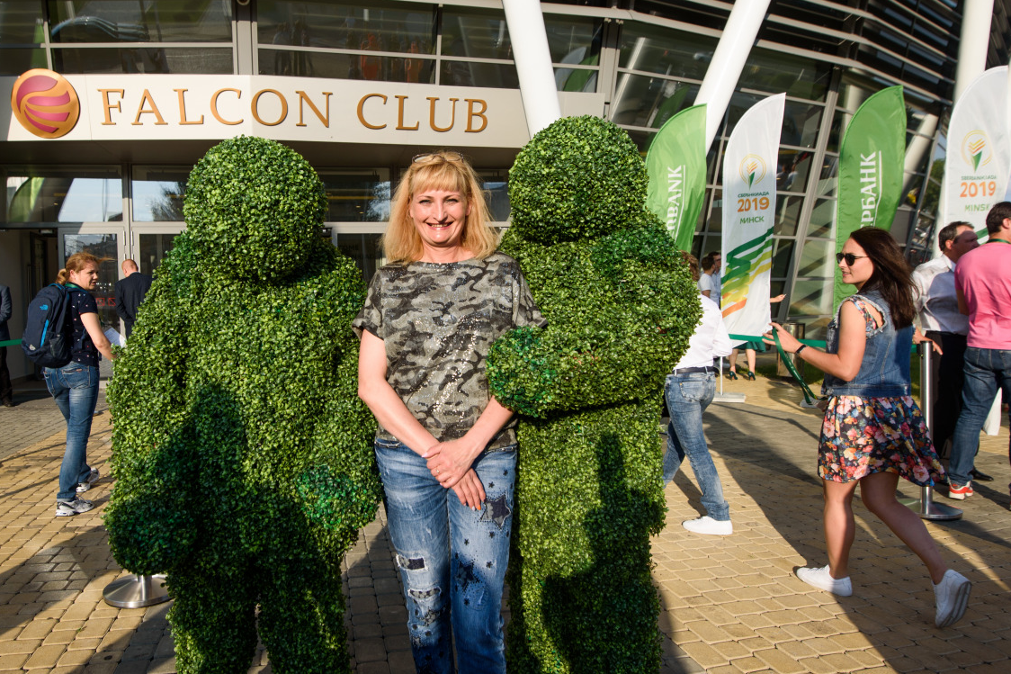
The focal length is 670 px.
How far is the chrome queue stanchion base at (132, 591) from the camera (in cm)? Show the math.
Endpoints: (102, 594), (166, 587)
Actual size ~ 33.5 cm
Apparent size = sqrt((166 - 102)**2 + (594 - 587)**2) = 64 px
Distance from the camera = focal length * actual size / apparent size = 670 * 33.5 / 64 = 350.7 cm
